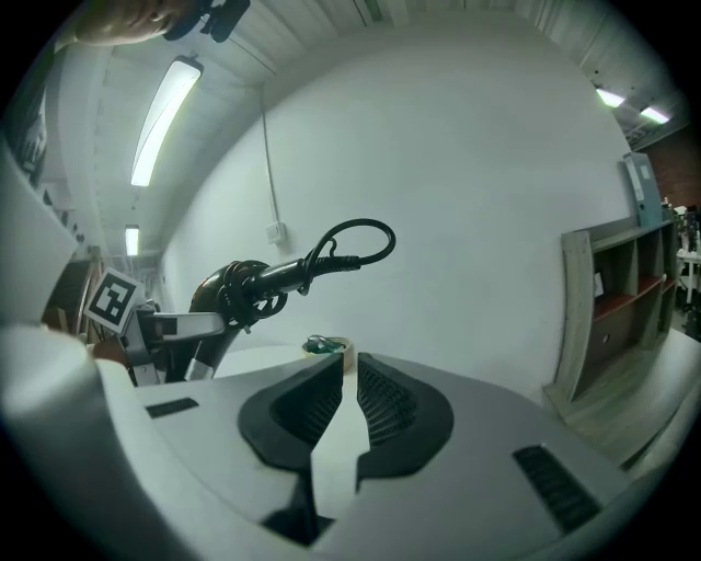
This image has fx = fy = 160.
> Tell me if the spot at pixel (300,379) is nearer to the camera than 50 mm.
No.
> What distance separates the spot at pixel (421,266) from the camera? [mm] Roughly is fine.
548 mm.
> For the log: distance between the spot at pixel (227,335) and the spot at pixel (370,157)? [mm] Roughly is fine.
703 mm.
